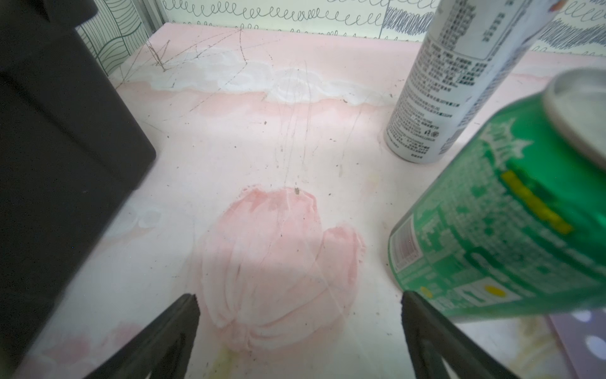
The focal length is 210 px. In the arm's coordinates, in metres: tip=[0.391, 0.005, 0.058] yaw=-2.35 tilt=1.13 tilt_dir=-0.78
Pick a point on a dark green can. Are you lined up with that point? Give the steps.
Dark green can: pixel (497, 243)
Where the gripper would land if it went straight down: (299, 320)
Offset right in the image ≈ 0.065 m
Offset up in the image ≈ 0.009 m
Image right, in the arm's axes = (cos(yaw), sin(yaw)) = (cos(-2.35), sin(-2.35)) = (-0.703, -0.711)
Image up, in the arm's axes = (-sin(yaw), cos(yaw)) = (0.711, -0.703)
Move = offset right × image right + offset up × image up = 0.065 × (-0.703, -0.711) + 0.009 × (0.711, -0.703) = (-0.039, -0.053) m
Target = tip + move = (0.391, 0.005) + (-0.039, -0.053) = (0.352, -0.048) m
Distance to move = √((-0.039)² + (-0.053)²) = 0.066 m
Lined up (within 0.02 m)? 0.066 ≥ 0.02, so no
